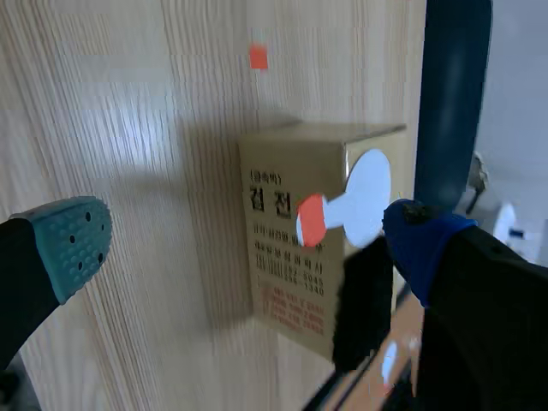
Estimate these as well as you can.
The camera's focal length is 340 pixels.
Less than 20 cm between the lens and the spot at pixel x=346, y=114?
No
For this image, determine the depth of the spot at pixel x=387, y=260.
Around 25.4 cm
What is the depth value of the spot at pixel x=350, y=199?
Around 21.3 cm
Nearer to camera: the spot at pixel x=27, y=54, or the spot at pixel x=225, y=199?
The spot at pixel x=27, y=54
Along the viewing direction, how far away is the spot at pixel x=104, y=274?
Around 20.8 cm
